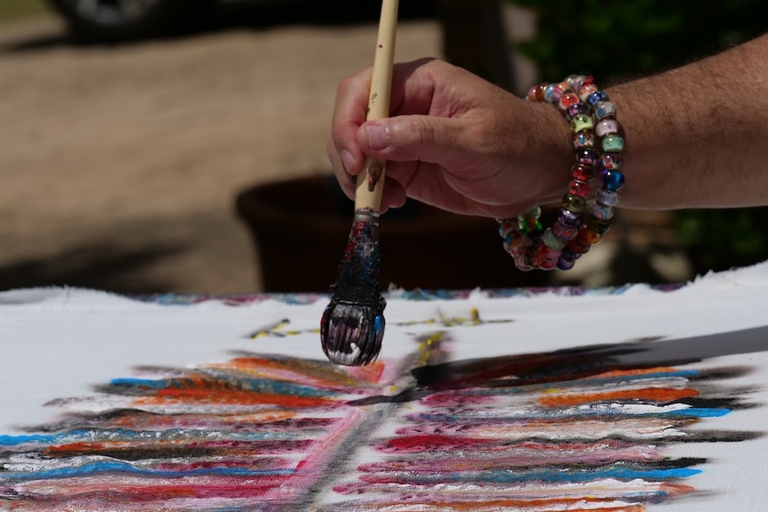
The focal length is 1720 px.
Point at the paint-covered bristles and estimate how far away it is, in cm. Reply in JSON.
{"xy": [355, 299], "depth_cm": 74.7}
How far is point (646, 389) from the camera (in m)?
0.775
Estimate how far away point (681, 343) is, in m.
0.835
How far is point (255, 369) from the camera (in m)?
0.833
